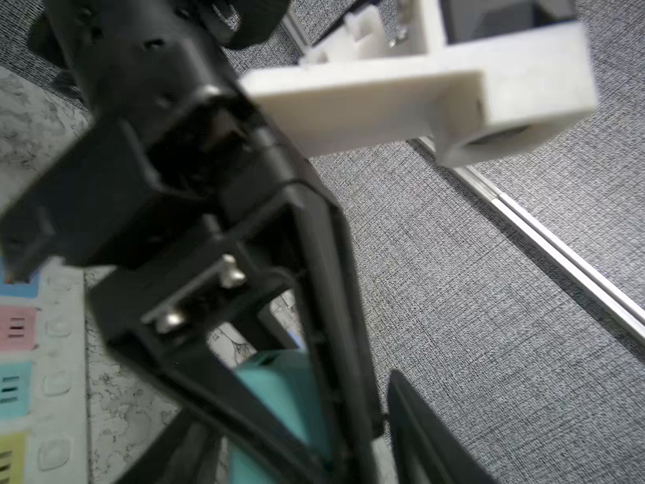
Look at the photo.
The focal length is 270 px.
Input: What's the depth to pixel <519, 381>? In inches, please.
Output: ~21.1 inches
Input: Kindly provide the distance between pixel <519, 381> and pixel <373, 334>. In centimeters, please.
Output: ~28.3 centimeters
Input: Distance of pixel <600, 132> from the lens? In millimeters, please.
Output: ~545 millimeters
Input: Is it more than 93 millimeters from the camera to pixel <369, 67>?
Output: no
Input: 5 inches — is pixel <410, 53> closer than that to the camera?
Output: yes
